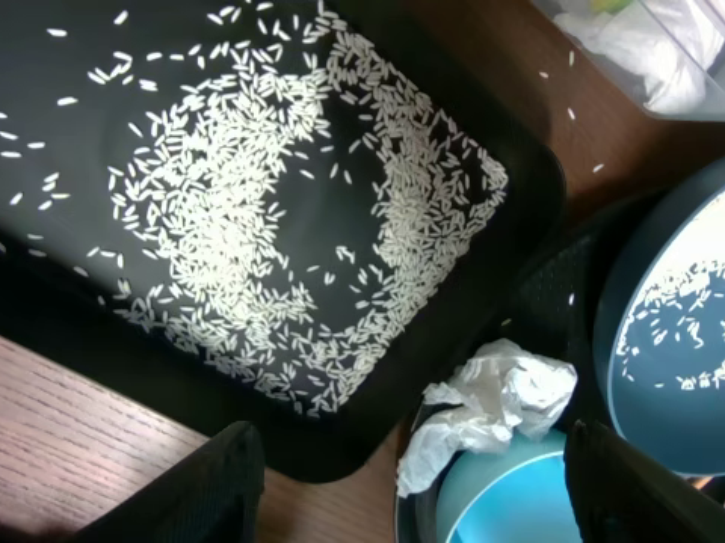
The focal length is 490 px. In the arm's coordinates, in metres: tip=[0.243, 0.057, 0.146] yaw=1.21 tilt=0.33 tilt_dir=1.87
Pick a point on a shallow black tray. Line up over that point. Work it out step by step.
Shallow black tray: pixel (14, 293)
Going straight down, the gripper lands at: (331, 265)
Error right in the picture: about -0.129 m
Error up in the picture: about -0.003 m
Picture right, in the arm's axes = (cos(yaw), sin(yaw)) = (cos(1.21), sin(1.21)) = (0.353, 0.936)
Picture up, in the arm's axes = (-sin(yaw), cos(yaw)) = (-0.936, 0.353)
Move = error right * picture right + error up * picture up = -0.129 * (0.353, 0.936) + (-0.003) * (-0.936, 0.353) = (-0.043, -0.122) m
Target = tip + move = (0.243, 0.057) + (-0.043, -0.122) = (0.200, -0.065) m
Length of the move = sqrt((-0.043)^2 + (-0.122)^2) = 0.129 m
Lined up to begin with (within 0.02 m)? 0.129 >= 0.02, so no
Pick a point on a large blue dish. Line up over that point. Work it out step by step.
Large blue dish: pixel (716, 430)
Going straight down, the gripper lands at: (331, 265)
Error right in the picture: about 0.232 m
Error up in the picture: about -0.113 m
Picture right, in the arm's axes = (cos(yaw), sin(yaw)) = (cos(1.21), sin(1.21)) = (0.353, 0.936)
Picture up, in the arm's axes = (-sin(yaw), cos(yaw)) = (-0.936, 0.353)
Move = error right * picture right + error up * picture up = 0.232 * (0.353, 0.936) + (-0.113) * (-0.936, 0.353) = (0.188, 0.177) m
Target = tip + move = (0.243, 0.057) + (0.188, 0.177) = (0.431, 0.234) m
Length of the move = sqrt(0.188^2 + 0.177^2) = 0.258 m
Lined up to begin with (within 0.02 m)? 0.258 >= 0.02, so no
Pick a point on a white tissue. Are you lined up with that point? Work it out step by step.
White tissue: pixel (511, 386)
Going straight down, the gripper lands at: (331, 265)
Error right in the picture: about 0.083 m
Error up in the picture: about -0.059 m
Picture right, in the arm's axes = (cos(yaw), sin(yaw)) = (cos(1.21), sin(1.21)) = (0.353, 0.936)
Picture up, in the arm's axes = (-sin(yaw), cos(yaw)) = (-0.936, 0.353)
Move = error right * picture right + error up * picture up = 0.083 * (0.353, 0.936) + (-0.059) * (-0.936, 0.353) = (0.085, 0.057) m
Target = tip + move = (0.243, 0.057) + (0.085, 0.057) = (0.328, 0.114) m
Length of the move = sqrt(0.085^2 + 0.057^2) = 0.102 m
Lined up (within 0.02 m)? 0.102 >= 0.02, so no
